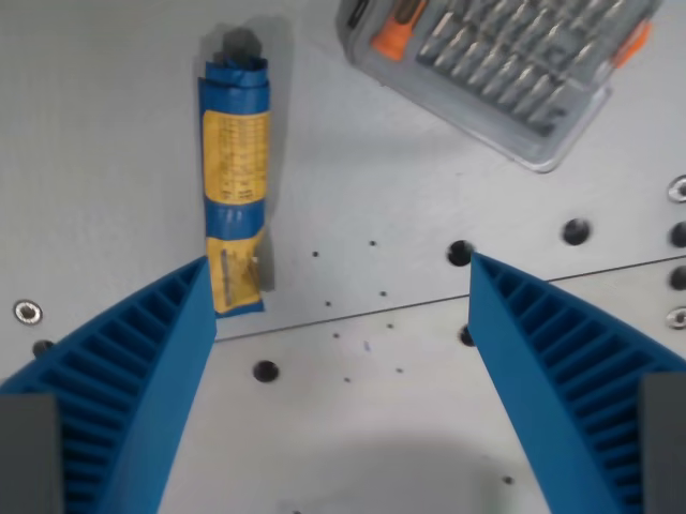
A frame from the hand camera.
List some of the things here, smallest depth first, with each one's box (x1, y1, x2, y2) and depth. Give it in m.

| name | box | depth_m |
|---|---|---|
| blue and yellow packet | [199, 58, 270, 317] | 0.323 |
| screwdriver bit set case | [343, 0, 660, 172] | 0.341 |

